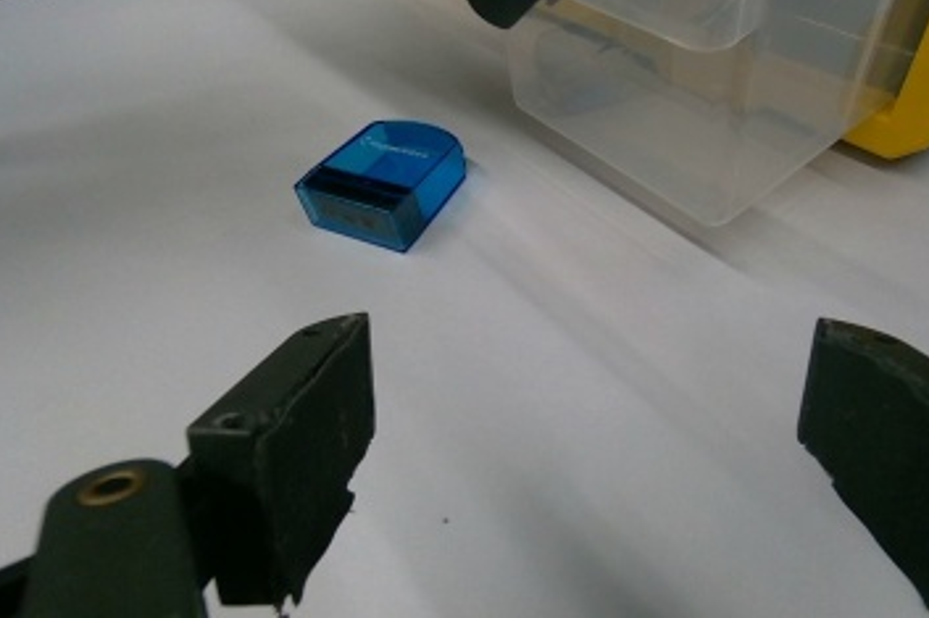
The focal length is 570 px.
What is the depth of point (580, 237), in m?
0.22
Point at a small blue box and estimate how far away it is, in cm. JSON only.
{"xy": [375, 190], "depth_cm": 22.6}
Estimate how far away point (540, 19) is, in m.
0.20
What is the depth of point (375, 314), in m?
0.21
